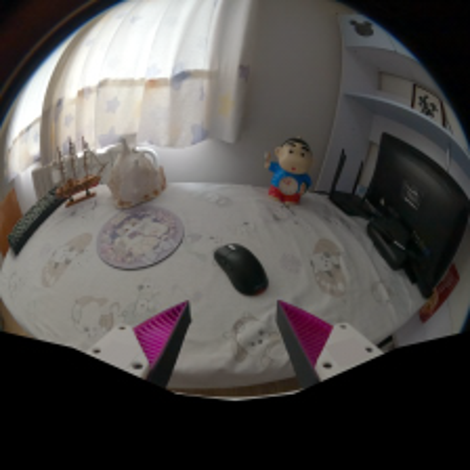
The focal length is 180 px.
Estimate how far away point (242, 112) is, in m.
0.617
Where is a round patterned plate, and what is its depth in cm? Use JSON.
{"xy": [139, 238], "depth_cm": 37.7}
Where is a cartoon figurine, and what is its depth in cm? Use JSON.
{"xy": [290, 173], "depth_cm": 53.5}
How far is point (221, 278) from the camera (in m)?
0.337
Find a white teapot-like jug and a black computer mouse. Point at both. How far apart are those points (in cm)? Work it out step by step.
White teapot-like jug: pixel (133, 173), depth ≈ 42.1 cm
Black computer mouse: pixel (242, 267), depth ≈ 32.4 cm
Difference in the image plane ≈ 36.5 cm
Depth difference = 42.1 − 32.4 = 9.7 cm
Distance = √(difference in the image plane² + depth difference²) = √(36.5² + 9.7²) = 37.8 cm
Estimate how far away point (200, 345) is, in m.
0.230
